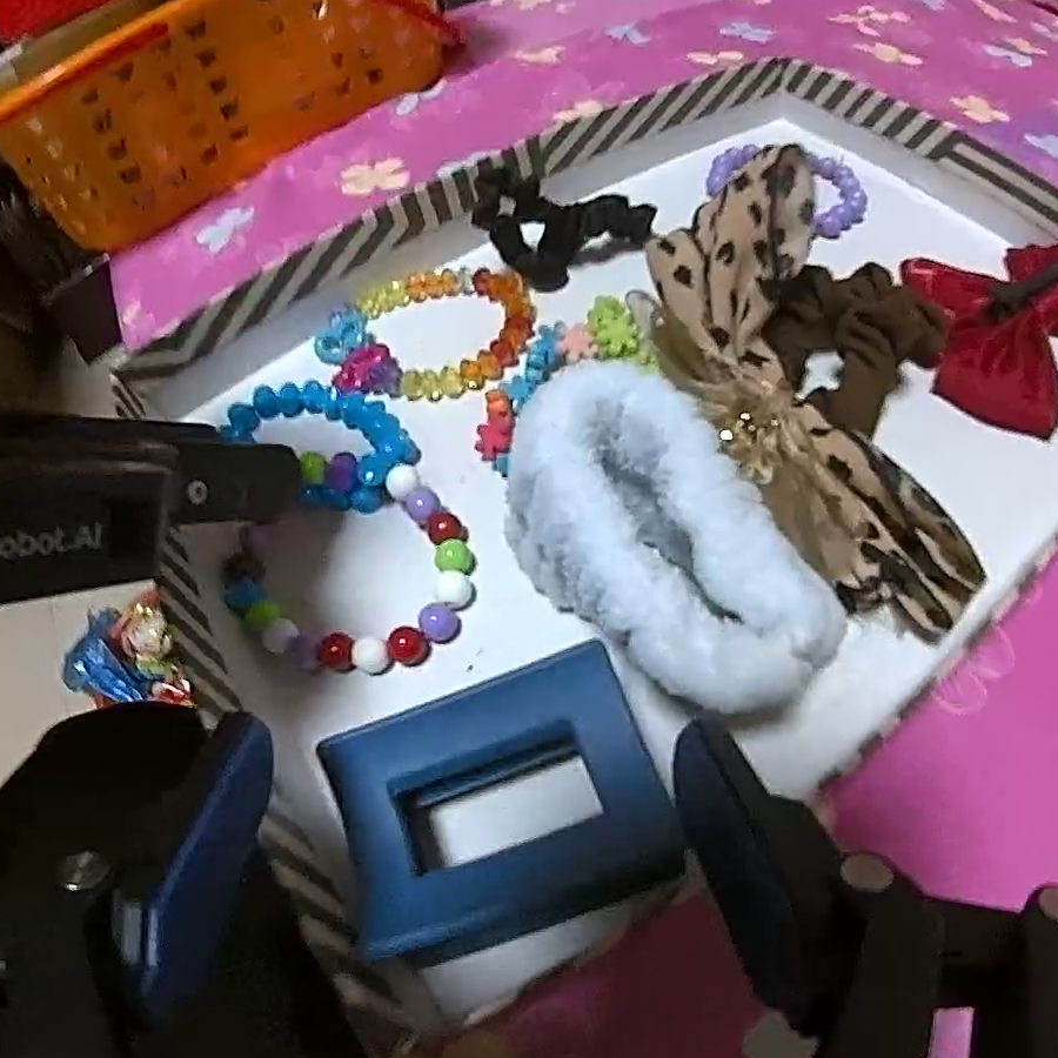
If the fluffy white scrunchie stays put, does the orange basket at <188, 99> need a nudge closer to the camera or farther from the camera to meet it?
closer
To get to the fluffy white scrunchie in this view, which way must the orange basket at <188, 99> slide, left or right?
right
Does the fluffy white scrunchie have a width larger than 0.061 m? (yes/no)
no
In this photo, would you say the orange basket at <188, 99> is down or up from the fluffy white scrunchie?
up
